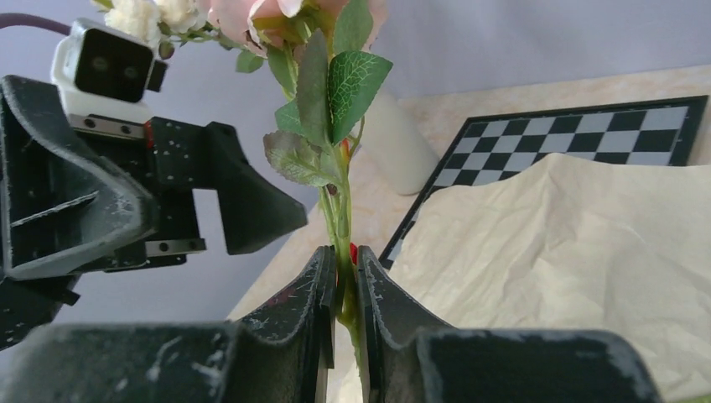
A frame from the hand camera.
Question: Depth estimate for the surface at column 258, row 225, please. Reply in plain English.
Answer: Seen from the camera, the surface at column 258, row 225 lies at a depth of 23.1 cm.

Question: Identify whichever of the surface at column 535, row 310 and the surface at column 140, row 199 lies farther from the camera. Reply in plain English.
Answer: Given the surface at column 535, row 310 and the surface at column 140, row 199, the farther one from the lens is the surface at column 535, row 310.

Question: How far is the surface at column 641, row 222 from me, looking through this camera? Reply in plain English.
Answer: From the viewpoint of this photo, the surface at column 641, row 222 is 34.7 cm away.

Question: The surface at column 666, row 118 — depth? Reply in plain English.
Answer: The surface at column 666, row 118 sits 41.4 cm from the camera.

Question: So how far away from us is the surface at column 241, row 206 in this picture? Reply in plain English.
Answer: The surface at column 241, row 206 is at a depth of 24.1 cm.

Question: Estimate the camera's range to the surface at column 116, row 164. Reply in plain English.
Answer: In this image, the depth of the surface at column 116, row 164 is roughly 22.3 cm.

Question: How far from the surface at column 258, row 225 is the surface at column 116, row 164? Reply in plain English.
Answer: The 3D distance between the surface at column 116, row 164 and the surface at column 258, row 225 comes to 9.5 cm.

